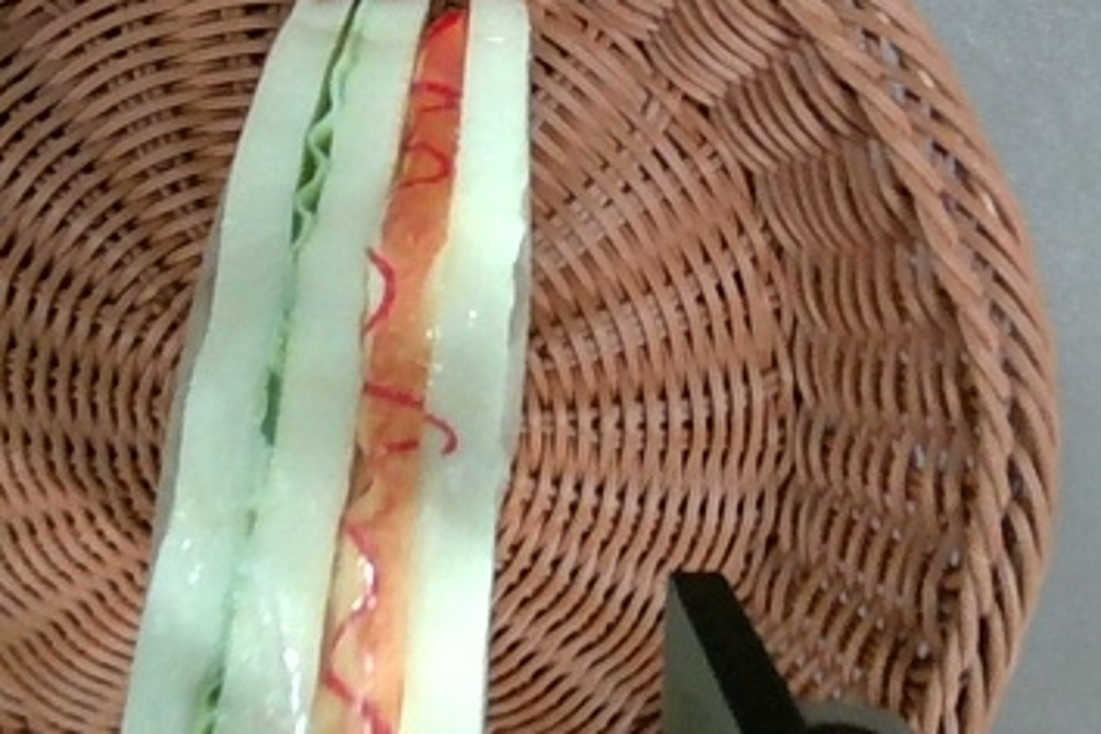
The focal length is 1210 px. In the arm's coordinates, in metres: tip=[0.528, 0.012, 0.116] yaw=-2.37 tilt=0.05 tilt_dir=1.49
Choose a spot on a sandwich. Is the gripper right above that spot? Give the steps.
Sandwich: at (353, 452)
Spot straight below the gripper: (395, 552)
Gap right in the image ≈ -0.007 m
Gap up in the image ≈ 0.011 m
Image right, in the arm's axes = (cos(yaw), sin(yaw)) = (cos(-2.37), sin(-2.37)) = (-0.717, -0.697)
Image up, in the arm's axes = (-sin(yaw), cos(yaw)) = (0.697, -0.717)
Move = gap right * image right + gap up * image up = -0.007 * (-0.717, -0.697) + 0.011 * (0.697, -0.717) = (0.013, -0.003) m
Goal = tip + move = (0.528, 0.012) + (0.013, -0.003) = (0.541, 0.009) m
Length of the move = sqrt(0.013^2 + (-0.003)^2) = 0.013 m
Lined up (within 0.02 m)? 0.013 < 0.02, so yes
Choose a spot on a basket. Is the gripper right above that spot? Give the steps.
Basket: at (785, 247)
Spot straight below the gripper: (395, 552)
Gap right in the image ≈ 0.074 m
Gap up in the image ≈ 0.023 m
Image right, in the arm's axes = (cos(yaw), sin(yaw)) = (cos(-2.37), sin(-2.37)) = (-0.717, -0.697)
Image up, in the arm's axes = (-sin(yaw), cos(yaw)) = (0.697, -0.717)
Move = gap right * image right + gap up * image up = 0.074 * (-0.717, -0.697) + 0.023 * (0.697, -0.717) = (-0.037, -0.068) m
Goal = tip + move = (0.528, 0.012) + (-0.037, -0.068) = (0.491, -0.056) m
Length of the move = sqrt((-0.037)^2 + (-0.068)^2) = 0.077 m
Lined up (within 0.02 m)? 0.077 >= 0.02, so no
